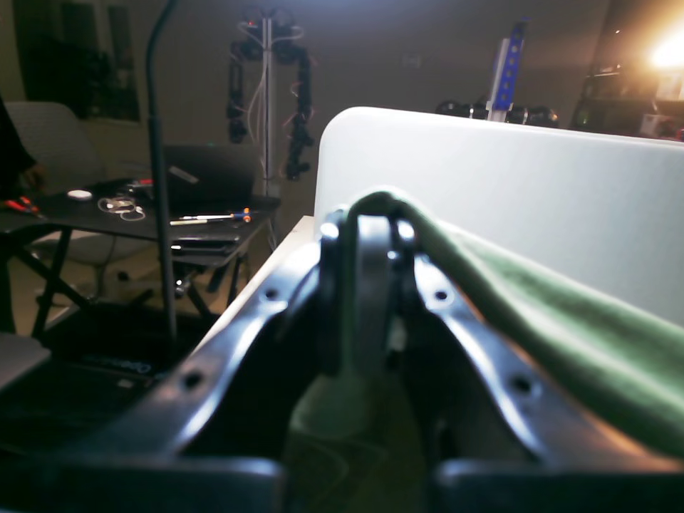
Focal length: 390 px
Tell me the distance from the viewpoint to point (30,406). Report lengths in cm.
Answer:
Around 85.0 centimetres.
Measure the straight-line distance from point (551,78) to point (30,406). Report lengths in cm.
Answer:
I get 303.0 centimetres.
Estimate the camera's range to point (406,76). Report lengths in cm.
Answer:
Close to 259.4 centimetres.
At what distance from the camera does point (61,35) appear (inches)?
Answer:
Around 109.7 inches.
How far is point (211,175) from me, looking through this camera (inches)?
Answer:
Depth: 49.7 inches.
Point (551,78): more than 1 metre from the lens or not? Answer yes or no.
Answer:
yes
